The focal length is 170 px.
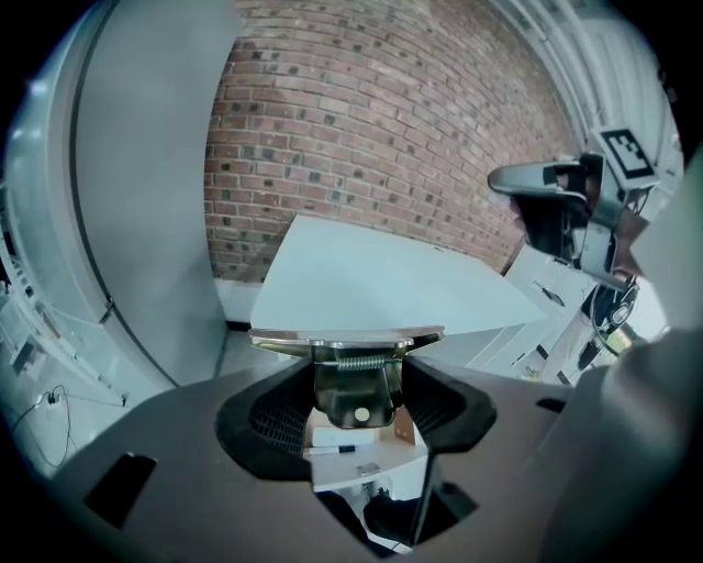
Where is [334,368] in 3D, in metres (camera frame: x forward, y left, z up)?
(0.082, 0.011, -0.048)

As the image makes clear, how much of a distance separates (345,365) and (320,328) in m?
0.15

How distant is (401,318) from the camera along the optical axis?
11.55 inches

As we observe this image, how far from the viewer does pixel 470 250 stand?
1.01 metres

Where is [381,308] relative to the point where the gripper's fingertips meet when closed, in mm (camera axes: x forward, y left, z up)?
(193, -41, 0)

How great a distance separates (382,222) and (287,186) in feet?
1.50

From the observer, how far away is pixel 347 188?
65.0 cm

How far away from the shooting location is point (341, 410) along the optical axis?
2.94 inches

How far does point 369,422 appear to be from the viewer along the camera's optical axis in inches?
2.86

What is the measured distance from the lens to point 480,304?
43.4 cm

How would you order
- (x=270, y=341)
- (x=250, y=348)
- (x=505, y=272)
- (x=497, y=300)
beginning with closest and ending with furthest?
(x=270, y=341)
(x=497, y=300)
(x=250, y=348)
(x=505, y=272)

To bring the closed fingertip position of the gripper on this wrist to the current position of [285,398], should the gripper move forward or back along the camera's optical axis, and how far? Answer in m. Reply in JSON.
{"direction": "back", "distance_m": 0.051}

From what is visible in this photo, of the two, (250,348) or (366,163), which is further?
(250,348)

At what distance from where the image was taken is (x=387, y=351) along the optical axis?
0.09 meters

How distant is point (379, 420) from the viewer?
0.240 feet

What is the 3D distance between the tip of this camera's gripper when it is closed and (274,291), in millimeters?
211

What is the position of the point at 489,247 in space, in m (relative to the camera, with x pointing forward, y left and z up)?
(1.045, -1.011, 0.239)

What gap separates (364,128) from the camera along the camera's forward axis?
51.6cm

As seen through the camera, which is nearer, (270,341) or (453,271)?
(270,341)

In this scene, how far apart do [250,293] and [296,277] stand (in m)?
0.68

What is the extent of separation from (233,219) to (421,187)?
86.9 cm

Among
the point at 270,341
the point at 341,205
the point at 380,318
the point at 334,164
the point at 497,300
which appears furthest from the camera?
the point at 341,205

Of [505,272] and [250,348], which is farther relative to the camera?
[505,272]

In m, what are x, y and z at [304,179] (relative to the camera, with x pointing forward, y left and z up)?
(0.593, 0.202, 0.400)

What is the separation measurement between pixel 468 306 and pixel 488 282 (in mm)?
392

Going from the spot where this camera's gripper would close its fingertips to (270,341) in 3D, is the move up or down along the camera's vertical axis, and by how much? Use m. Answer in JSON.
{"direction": "up", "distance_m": 0.020}

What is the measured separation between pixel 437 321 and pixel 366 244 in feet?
1.17
